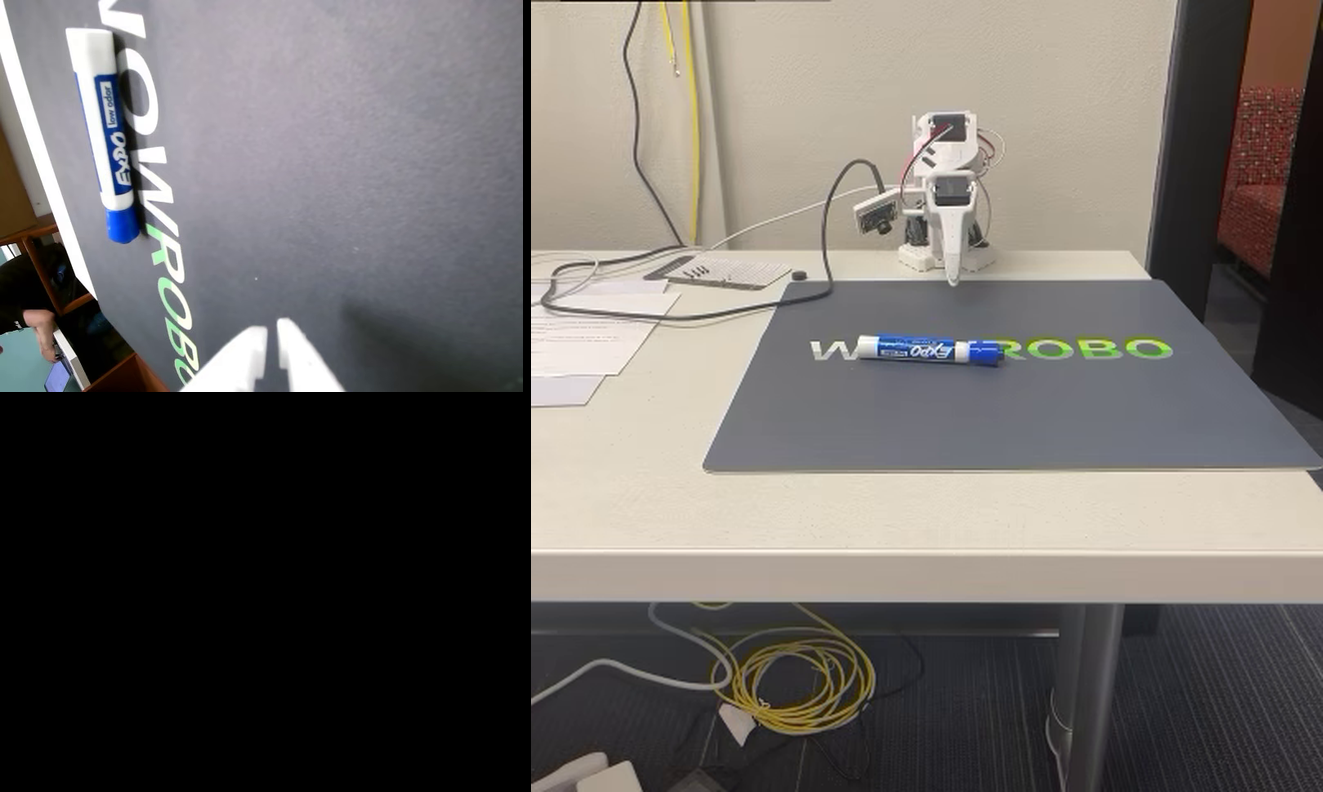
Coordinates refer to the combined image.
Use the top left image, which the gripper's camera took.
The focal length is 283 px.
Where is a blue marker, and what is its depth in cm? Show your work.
Location: (106, 135)
Opposite edges: (89, 29), (119, 242)
Size in pixels = √((119 − 89)² + (242 − 29)²) = 215 px
True size ≈ 11.5 cm
Distance from the camera = focal length × true size ÷ size in pixels = 283 × 11.5 ÷ 215 = 15.1 cm
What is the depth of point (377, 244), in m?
0.079
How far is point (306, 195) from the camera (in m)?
0.089
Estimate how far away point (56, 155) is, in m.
0.262
